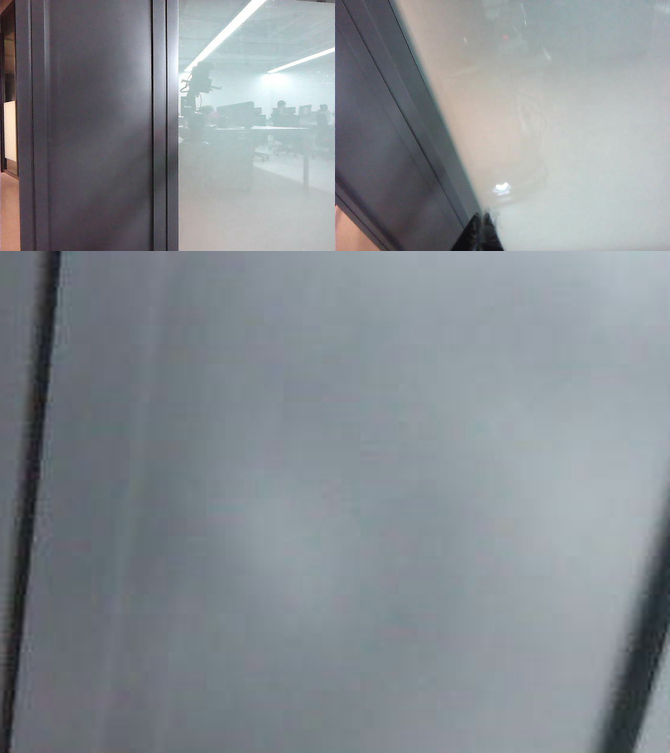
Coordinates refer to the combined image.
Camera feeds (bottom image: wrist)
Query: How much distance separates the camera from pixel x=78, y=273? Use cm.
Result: Roughly 25 centimeters.
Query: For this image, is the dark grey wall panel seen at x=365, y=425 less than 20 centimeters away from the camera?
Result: No
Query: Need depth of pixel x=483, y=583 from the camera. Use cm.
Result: The camera is 35 centimeters from pixel x=483, y=583.
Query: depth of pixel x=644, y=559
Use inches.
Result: Approximately 15 inches.
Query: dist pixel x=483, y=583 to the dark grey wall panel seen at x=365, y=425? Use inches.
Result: About 3 inches, straight-line.
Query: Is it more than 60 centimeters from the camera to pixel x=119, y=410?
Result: No
